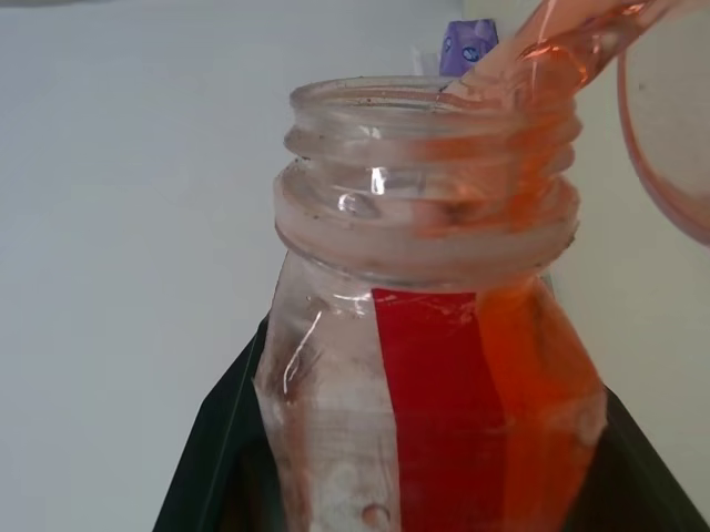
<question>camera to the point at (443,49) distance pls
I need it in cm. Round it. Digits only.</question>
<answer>57</answer>
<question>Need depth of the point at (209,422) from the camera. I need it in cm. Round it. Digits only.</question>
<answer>7</answer>
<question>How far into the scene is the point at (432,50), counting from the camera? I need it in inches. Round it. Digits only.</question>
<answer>23</answer>
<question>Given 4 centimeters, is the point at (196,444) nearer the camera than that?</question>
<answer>No.</answer>
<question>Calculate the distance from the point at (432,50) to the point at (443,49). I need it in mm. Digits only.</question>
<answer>29</answer>
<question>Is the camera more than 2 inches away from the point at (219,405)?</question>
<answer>Yes.</answer>
